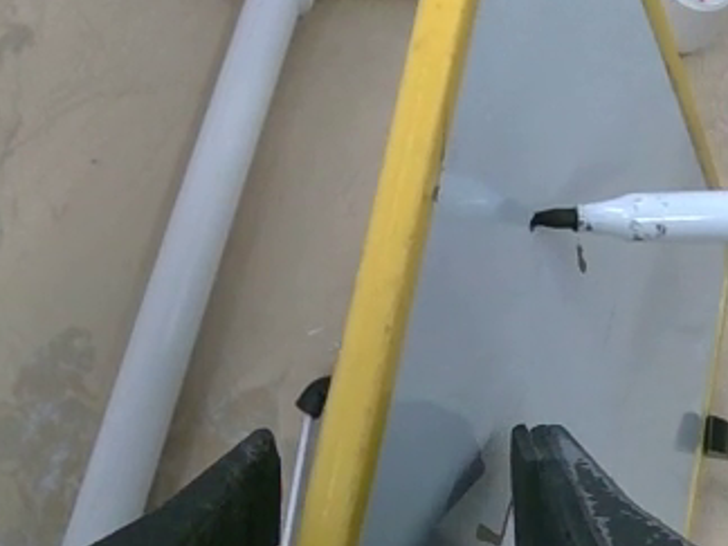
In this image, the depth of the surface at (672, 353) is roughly 0.255m.
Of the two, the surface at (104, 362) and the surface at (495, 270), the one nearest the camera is the surface at (495, 270).
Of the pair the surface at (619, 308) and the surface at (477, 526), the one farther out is the surface at (619, 308).
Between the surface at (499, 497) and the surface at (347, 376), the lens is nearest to the surface at (347, 376).
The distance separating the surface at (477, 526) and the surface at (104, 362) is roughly 0.298m.
